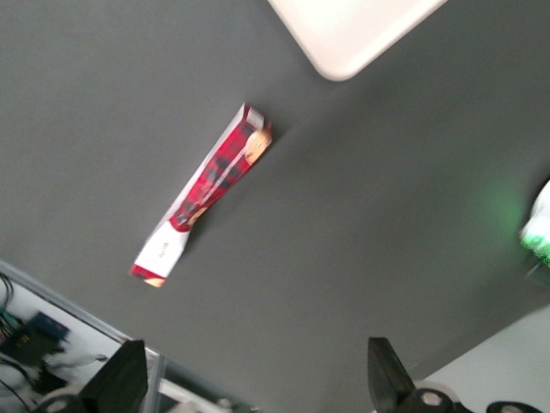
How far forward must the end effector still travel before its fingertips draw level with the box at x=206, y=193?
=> 0.307 metres.
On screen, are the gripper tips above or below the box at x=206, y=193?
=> Below.
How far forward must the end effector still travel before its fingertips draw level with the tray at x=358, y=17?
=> 0.325 metres.
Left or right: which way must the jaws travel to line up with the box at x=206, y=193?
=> Left.
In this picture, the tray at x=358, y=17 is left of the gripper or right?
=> Right.
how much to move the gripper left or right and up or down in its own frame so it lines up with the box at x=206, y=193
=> Left: 0.078 metres and up: 0.031 metres.
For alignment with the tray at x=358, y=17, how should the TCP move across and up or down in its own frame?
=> Right: 0.104 metres and up: 0.238 metres.
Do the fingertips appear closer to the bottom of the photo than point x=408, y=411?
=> No.
